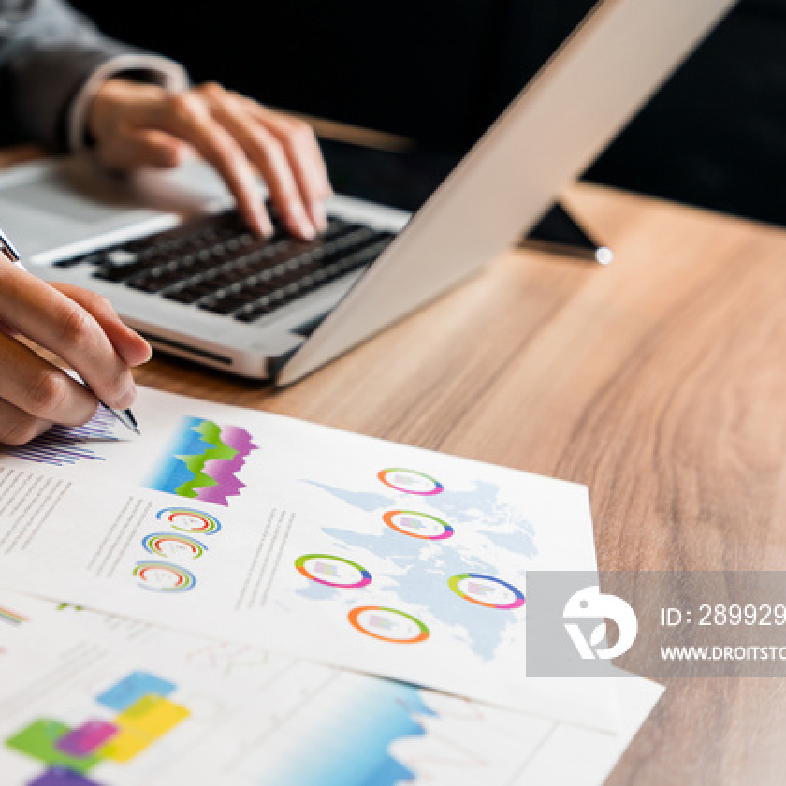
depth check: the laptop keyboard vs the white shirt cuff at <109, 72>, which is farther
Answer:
The white shirt cuff.
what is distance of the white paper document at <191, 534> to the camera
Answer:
About 539 millimetres.
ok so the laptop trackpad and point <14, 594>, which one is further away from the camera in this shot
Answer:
The laptop trackpad.
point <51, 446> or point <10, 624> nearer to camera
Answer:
Point <10, 624>.
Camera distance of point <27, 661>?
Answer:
About 479 millimetres.
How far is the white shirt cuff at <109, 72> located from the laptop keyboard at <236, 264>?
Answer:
About 242 millimetres.
